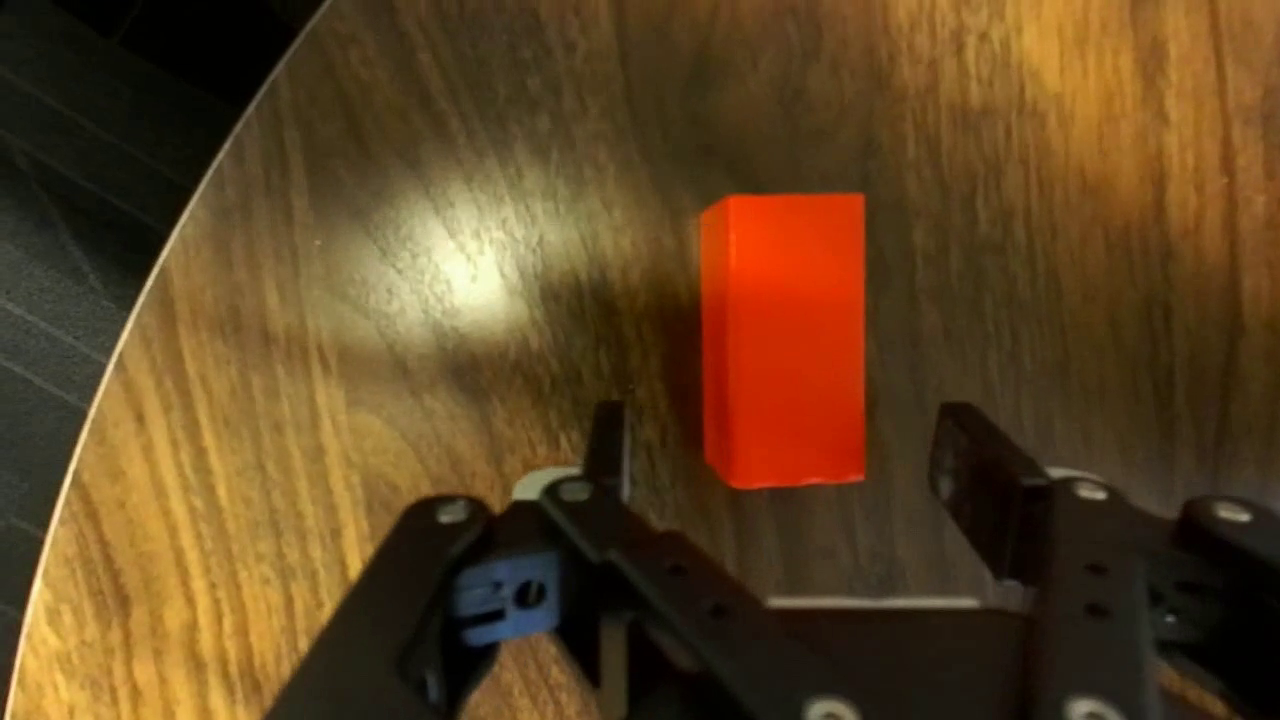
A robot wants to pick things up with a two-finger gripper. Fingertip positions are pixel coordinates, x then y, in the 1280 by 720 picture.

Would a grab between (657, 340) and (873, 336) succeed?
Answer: Yes

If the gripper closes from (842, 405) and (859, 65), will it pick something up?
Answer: No

